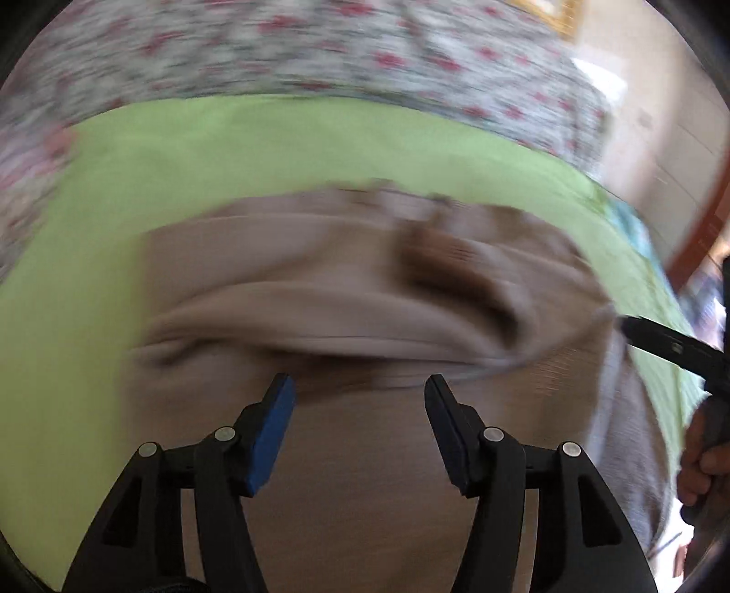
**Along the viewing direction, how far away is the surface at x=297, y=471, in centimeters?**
Estimated at 13.6 centimeters.

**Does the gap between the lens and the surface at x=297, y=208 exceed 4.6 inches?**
yes

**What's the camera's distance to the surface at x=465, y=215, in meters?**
Close to 0.311 meters.

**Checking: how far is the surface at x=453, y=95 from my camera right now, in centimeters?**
Around 34.4 centimeters.

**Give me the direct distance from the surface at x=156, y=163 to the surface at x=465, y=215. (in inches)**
Just about 15.5 inches.

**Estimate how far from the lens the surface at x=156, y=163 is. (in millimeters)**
Approximately 255 millimeters.

